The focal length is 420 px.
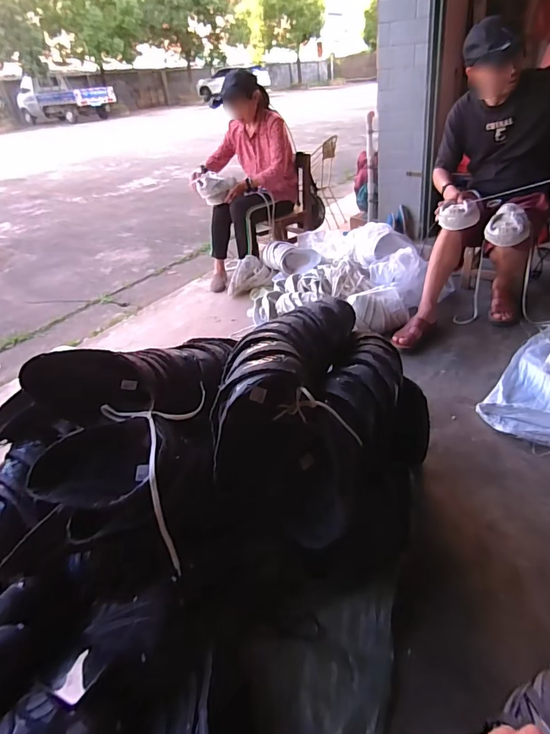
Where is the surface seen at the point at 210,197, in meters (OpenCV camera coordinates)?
(-0.346, -0.948, 2.270)

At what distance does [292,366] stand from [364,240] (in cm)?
150.7

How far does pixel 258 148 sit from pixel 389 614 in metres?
2.311

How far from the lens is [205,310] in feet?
7.615

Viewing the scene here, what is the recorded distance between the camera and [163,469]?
0.737 m

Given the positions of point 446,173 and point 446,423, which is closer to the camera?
point 446,423

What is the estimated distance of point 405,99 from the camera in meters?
2.261

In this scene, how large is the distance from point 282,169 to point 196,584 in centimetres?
218.1

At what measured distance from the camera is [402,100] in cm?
226.9

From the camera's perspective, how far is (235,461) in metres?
0.945

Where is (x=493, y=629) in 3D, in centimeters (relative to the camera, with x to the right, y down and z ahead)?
(43.3, 50.8, 84.6)

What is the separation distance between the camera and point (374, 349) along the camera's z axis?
2.947 ft

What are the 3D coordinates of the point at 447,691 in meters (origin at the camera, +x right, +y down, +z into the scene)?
(0.310, 0.565, 0.780)

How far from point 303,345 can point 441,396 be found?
31.06 inches

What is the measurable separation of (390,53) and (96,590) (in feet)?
8.932

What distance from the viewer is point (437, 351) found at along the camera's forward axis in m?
1.688

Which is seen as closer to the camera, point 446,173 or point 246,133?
point 446,173

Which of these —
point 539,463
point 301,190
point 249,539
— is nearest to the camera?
point 249,539

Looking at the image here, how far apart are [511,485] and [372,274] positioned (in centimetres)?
104.0

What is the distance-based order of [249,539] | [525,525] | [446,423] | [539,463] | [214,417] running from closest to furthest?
[214,417]
[249,539]
[525,525]
[539,463]
[446,423]

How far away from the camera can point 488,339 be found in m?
1.762

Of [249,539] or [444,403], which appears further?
[444,403]

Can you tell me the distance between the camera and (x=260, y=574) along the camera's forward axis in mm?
925
